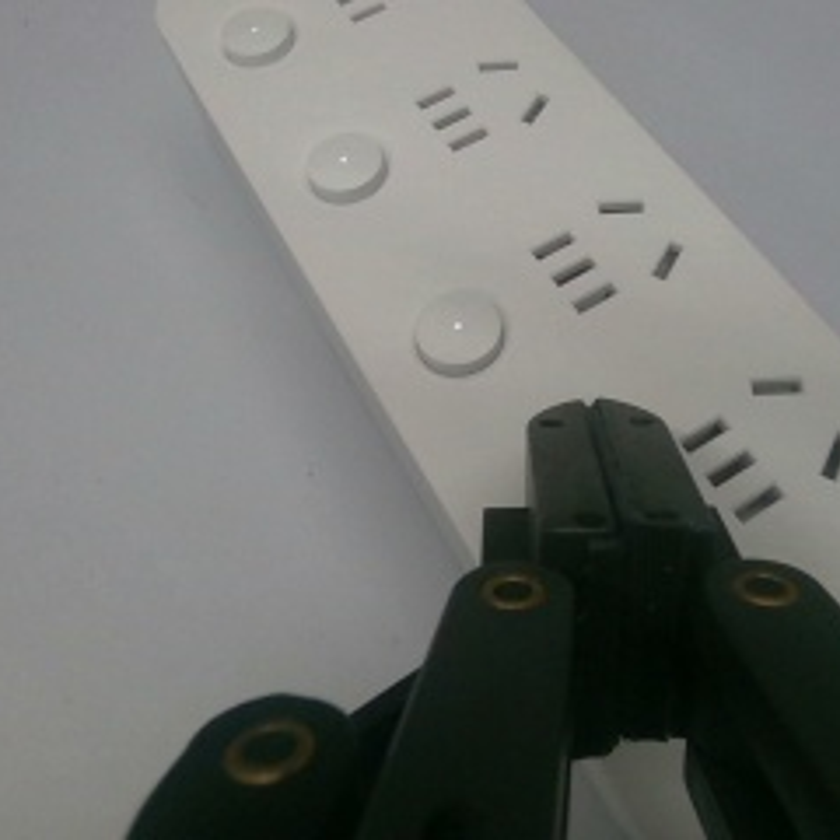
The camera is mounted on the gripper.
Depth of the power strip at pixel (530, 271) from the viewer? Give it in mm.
~131 millimeters
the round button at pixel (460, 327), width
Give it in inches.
~0.5 inches
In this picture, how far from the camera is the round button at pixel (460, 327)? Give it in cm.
~12.5 centimeters
